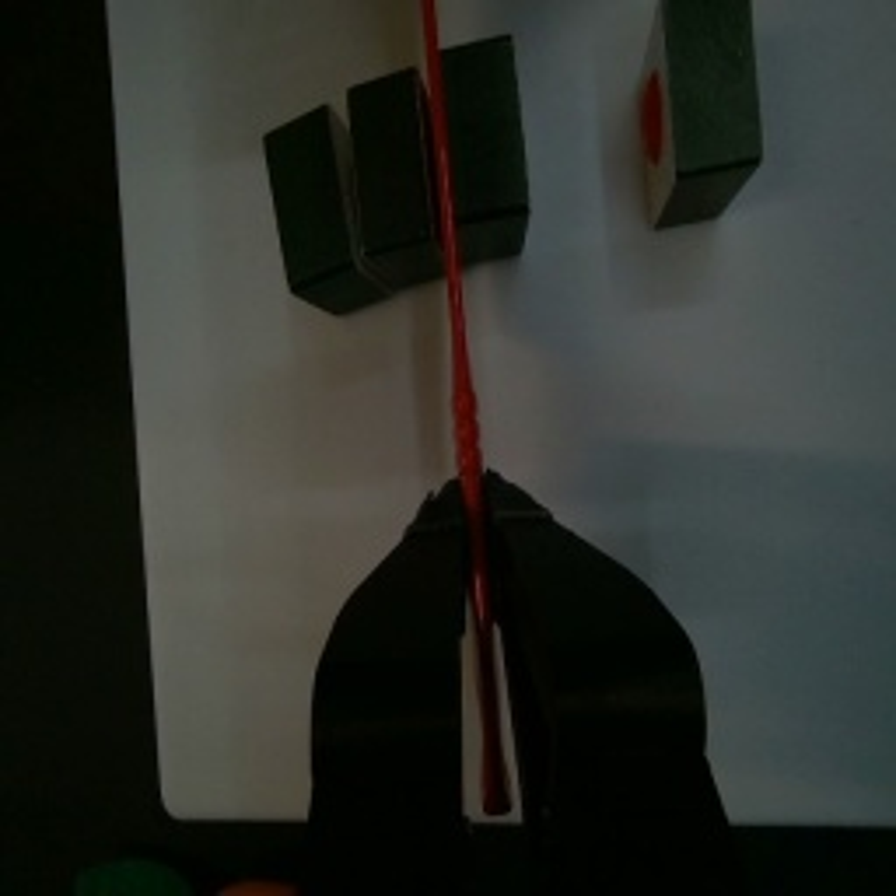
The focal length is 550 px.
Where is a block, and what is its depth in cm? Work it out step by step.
Pixel: (309, 159)
Edges: (276, 226), (354, 204)
Size in the image = √((354 − 276)² + (226 − 204)²) = 81 px
Real size ≈ 2.3 cm
Distance = focal length × real size ÷ size in the image = 550 × 2.3 ÷ 81 = 15.6 cm
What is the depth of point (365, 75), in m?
0.182
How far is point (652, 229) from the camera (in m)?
0.165
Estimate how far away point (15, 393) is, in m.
0.209
